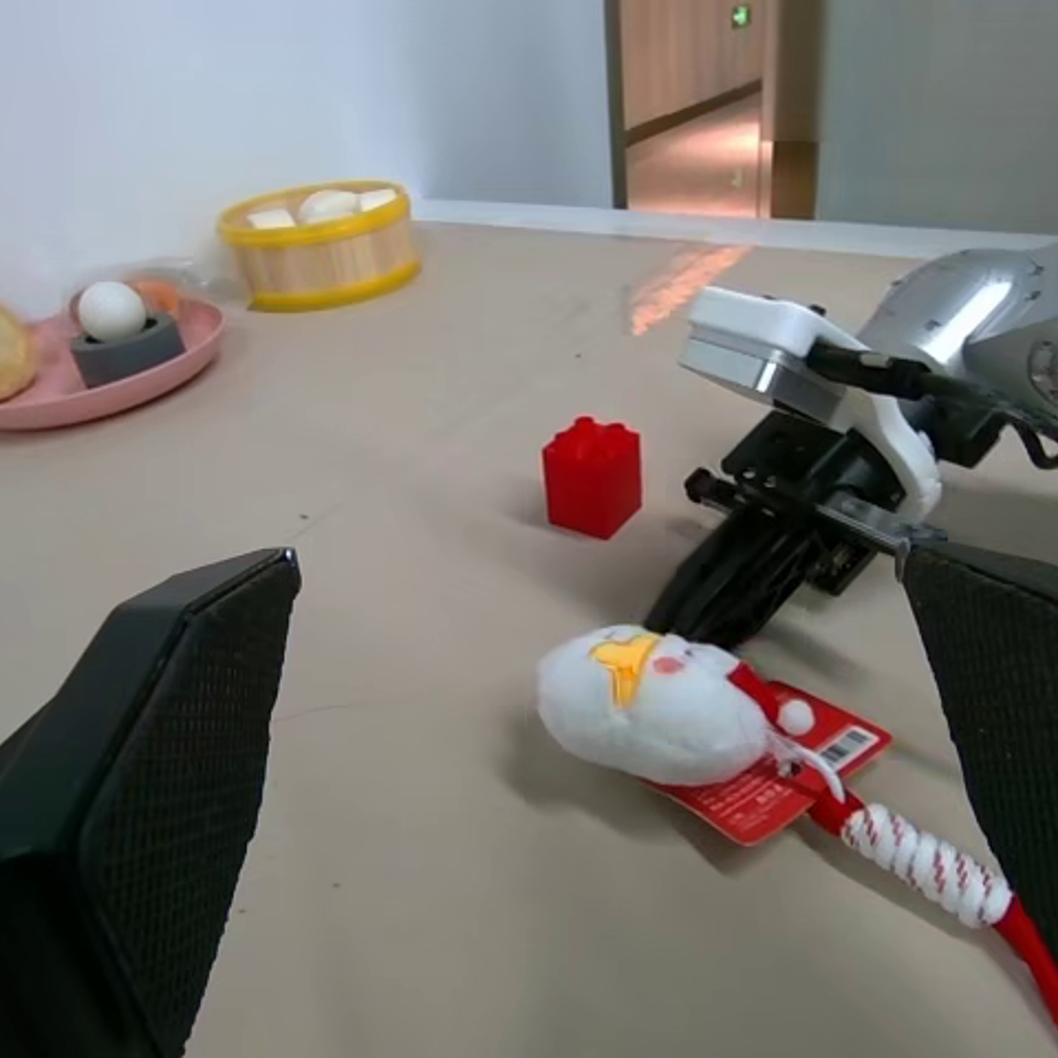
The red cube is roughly 4 cm across.
